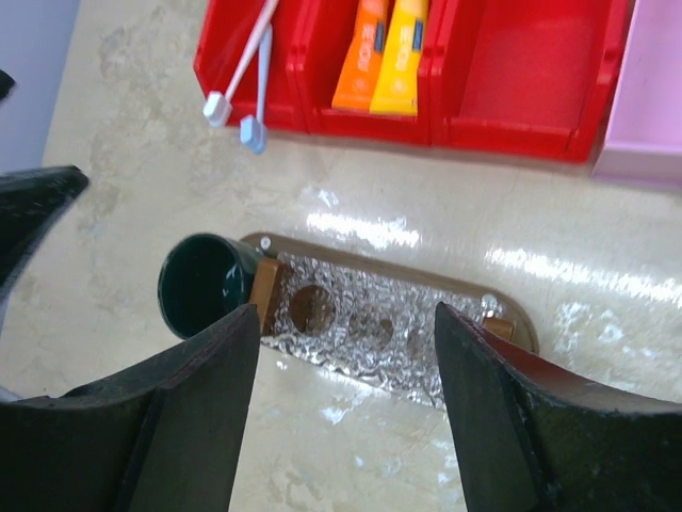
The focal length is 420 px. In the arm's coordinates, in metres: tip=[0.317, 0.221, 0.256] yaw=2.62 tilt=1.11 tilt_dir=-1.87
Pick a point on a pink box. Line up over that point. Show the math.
Pink box: pixel (643, 146)
Going straight down, the gripper lands at: (456, 329)
Error right in the image ~ 0.133 m
Error up in the image ~ 0.110 m
Image right, in the arm's axes = (cos(yaw), sin(yaw)) = (cos(2.62), sin(2.62)) = (-0.867, 0.498)
Image up, in the arm's axes = (-sin(yaw), cos(yaw)) = (-0.498, -0.867)
Move = error right * image right + error up * image up = 0.133 * (-0.867, 0.498) + 0.110 * (-0.498, -0.867) = (-0.170, -0.029) m
Goal = tip + move = (0.317, 0.221) + (-0.170, -0.029) = (0.147, 0.192) m
Distance to move = sqrt((-0.170)**2 + (-0.029)**2) = 0.172 m
Lined up already (within 0.02 m)? 0.172 >= 0.02, so no
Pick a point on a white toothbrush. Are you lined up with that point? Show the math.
White toothbrush: pixel (218, 104)
Going straight down, the gripper lands at: (456, 329)
Error right in the image ~ -0.208 m
Error up in the image ~ 0.219 m
Image right, in the arm's axes = (cos(yaw), sin(yaw)) = (cos(2.62), sin(2.62)) = (-0.867, 0.498)
Image up, in the arm's axes = (-sin(yaw), cos(yaw)) = (-0.498, -0.867)
Move = error right * image right + error up * image up = -0.208 * (-0.867, 0.498) + 0.219 * (-0.498, -0.867) = (0.071, -0.293) m
Goal = tip + move = (0.317, 0.221) + (0.071, -0.293) = (0.388, -0.072) m
Distance to move = sqrt(0.071**2 + (-0.293)**2) = 0.301 m
Lined up (within 0.02 m)? 0.301 >= 0.02, so no
